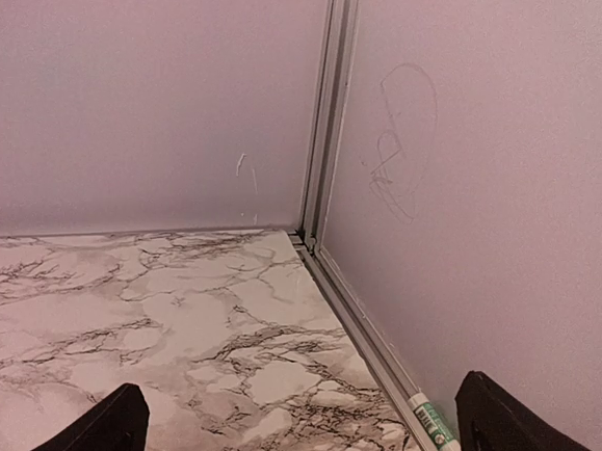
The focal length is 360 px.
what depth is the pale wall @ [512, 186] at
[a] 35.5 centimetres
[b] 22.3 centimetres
[b] 22.3 centimetres
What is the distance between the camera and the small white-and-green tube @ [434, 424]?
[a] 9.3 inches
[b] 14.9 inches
[a] 9.3 inches
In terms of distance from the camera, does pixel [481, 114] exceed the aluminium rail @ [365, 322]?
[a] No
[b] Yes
[a] No
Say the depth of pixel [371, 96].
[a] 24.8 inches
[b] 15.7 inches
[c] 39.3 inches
[b] 15.7 inches
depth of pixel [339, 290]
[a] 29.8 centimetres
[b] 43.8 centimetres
[b] 43.8 centimetres
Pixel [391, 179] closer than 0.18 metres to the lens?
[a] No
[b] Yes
[a] No
